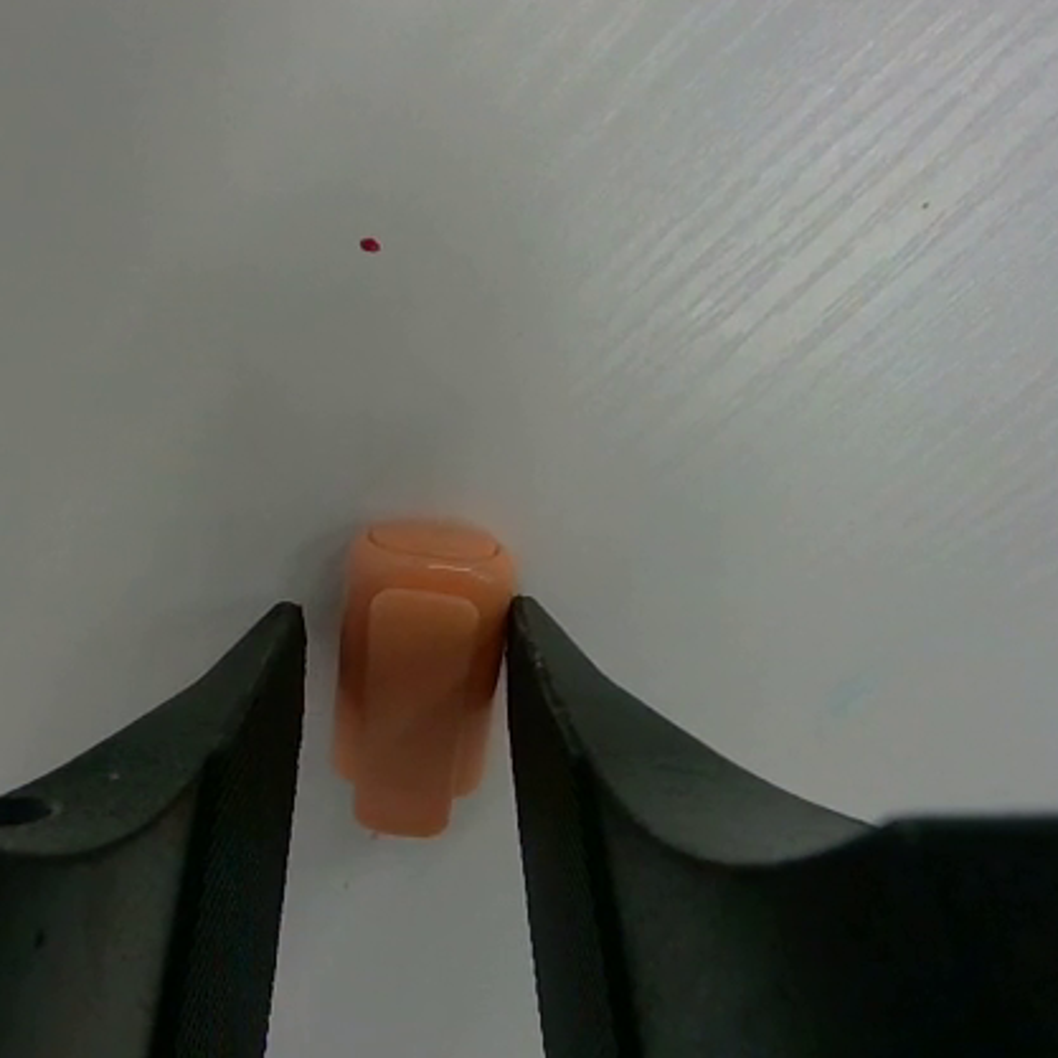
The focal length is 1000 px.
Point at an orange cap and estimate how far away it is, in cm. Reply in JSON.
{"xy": [422, 698], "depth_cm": 13.7}
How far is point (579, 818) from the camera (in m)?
0.078
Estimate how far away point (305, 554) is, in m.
0.148
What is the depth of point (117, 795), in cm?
8.0
